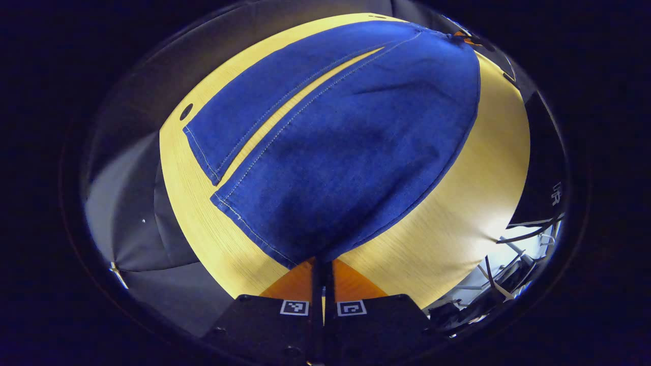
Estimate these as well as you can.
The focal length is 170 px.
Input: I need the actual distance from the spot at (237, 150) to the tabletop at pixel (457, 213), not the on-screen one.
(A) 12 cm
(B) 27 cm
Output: B
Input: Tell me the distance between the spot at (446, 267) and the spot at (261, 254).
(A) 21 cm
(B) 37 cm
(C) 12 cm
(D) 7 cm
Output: A
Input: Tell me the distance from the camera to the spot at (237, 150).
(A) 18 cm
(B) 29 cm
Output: A
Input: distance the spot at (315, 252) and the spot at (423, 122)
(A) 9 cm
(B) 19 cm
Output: B
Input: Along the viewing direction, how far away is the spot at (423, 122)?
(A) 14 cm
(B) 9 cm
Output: A
